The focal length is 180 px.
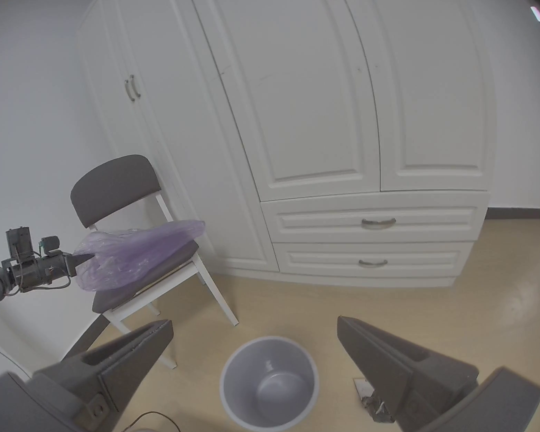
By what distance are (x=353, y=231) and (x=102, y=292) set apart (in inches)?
32.69

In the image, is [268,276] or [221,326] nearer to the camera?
[221,326]

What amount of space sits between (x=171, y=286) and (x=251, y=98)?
62.2 cm

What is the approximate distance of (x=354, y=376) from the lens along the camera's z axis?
16.46 inches

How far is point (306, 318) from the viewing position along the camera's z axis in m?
0.66

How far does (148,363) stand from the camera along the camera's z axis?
0.05 meters

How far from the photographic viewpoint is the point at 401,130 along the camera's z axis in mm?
402

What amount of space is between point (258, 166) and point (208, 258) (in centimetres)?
63.0

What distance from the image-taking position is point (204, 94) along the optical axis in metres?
0.50

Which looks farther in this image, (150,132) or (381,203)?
(150,132)

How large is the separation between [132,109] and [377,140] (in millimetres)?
940

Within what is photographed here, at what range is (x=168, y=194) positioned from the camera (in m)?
0.79

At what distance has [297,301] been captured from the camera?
0.75 meters

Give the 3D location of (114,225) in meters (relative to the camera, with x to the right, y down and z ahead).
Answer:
(-1.025, 0.043, 0.925)

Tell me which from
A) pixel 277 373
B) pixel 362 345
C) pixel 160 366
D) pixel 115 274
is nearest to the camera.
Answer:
pixel 362 345

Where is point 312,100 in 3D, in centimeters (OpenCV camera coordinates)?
(11.8, -31.2, 44.0)

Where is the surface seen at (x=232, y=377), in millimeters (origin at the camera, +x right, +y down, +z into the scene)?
(-87, 410, 343)

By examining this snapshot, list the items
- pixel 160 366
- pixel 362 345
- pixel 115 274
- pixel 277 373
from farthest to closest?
1. pixel 160 366
2. pixel 277 373
3. pixel 115 274
4. pixel 362 345

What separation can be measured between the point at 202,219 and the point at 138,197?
30.8 cm

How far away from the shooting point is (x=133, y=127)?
0.64 m

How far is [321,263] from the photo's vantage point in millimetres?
720

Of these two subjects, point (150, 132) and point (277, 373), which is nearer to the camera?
point (277, 373)

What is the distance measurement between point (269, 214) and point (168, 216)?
483 millimetres
